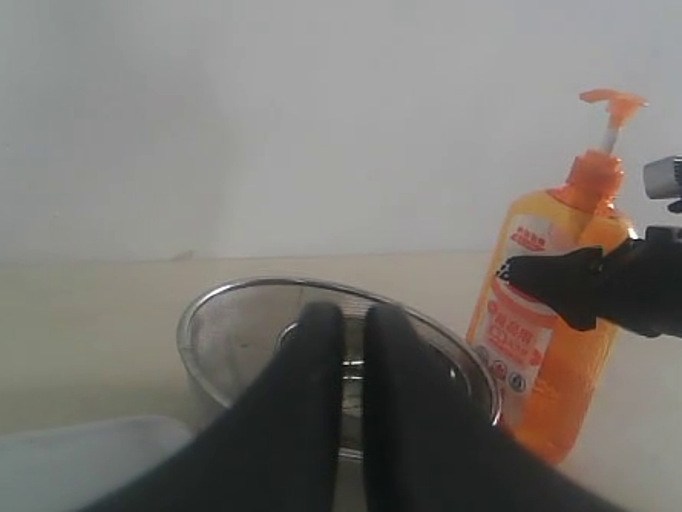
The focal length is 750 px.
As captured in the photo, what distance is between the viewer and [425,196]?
0.903m

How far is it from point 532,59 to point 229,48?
0.382 metres

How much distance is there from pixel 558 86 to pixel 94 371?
639 millimetres

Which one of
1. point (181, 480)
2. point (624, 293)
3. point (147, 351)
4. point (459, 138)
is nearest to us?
point (181, 480)

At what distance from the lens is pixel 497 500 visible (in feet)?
0.216

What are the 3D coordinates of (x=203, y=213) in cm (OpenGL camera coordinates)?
(-14.0, 4.3, -77.0)

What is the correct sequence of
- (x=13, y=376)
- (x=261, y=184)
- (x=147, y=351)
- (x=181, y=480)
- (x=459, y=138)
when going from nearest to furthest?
(x=181, y=480), (x=13, y=376), (x=147, y=351), (x=261, y=184), (x=459, y=138)

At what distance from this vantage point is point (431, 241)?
94.5cm

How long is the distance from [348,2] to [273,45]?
0.087 m

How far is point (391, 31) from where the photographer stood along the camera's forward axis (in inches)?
29.92

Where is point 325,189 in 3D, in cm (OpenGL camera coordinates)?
(-1.7, 7.3, -82.7)

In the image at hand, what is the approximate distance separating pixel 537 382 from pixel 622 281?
0.117 m

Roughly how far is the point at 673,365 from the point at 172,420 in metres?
0.560

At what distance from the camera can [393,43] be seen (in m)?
0.769

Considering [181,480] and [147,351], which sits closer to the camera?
[181,480]

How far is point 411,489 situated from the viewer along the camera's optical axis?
68 millimetres

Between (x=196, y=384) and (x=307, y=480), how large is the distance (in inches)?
16.17

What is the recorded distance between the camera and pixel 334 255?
0.881 m

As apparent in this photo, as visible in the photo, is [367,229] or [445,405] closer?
[445,405]

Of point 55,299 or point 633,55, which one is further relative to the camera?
point 633,55

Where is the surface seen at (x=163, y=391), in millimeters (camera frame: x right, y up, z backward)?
(-130, -98, -571)

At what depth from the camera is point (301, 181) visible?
0.807 meters

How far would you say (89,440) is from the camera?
19.70 inches
